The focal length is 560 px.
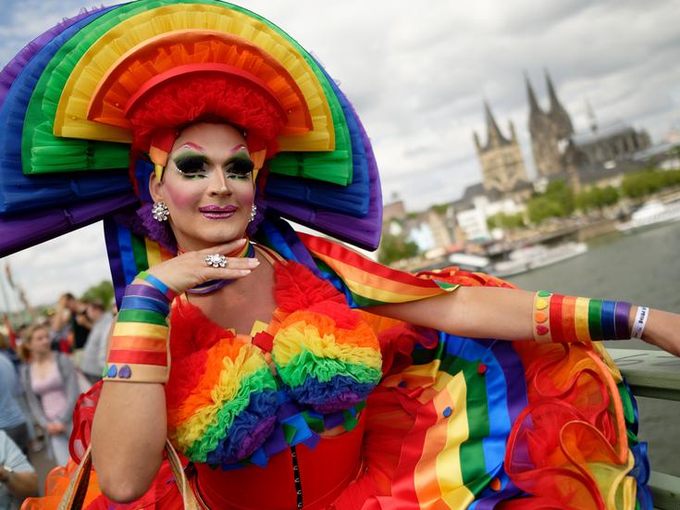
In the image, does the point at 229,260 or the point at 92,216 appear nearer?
the point at 229,260

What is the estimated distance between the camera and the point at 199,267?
4.63ft

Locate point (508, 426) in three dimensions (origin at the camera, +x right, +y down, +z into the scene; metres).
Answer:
(0.47, 0.47, 1.56)

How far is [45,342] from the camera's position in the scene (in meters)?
5.09

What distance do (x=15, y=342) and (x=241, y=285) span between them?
1215cm

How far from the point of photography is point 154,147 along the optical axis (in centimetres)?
163

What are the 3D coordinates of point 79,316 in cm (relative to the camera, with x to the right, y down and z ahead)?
(-328, 77, 702)

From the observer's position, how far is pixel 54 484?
1.91m

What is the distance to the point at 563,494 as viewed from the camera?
4.38ft

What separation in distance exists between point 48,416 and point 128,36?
4.60 m

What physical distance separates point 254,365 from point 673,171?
8271 centimetres

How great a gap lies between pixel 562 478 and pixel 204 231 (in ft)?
3.64

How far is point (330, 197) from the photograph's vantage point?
1973mm

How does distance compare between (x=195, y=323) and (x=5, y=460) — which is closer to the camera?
(x=195, y=323)

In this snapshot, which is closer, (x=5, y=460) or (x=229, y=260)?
(x=229, y=260)

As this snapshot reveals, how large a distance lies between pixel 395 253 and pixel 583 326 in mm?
77018

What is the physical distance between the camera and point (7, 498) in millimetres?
2998

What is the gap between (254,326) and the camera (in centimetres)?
171

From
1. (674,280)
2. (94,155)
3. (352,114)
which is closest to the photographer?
(94,155)

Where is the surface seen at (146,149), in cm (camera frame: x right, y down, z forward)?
(-59, -32, 171)

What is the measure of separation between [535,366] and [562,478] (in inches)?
13.9

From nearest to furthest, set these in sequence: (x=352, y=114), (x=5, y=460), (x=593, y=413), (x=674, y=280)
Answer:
(x=593, y=413), (x=352, y=114), (x=5, y=460), (x=674, y=280)

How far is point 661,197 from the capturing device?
72.2 m
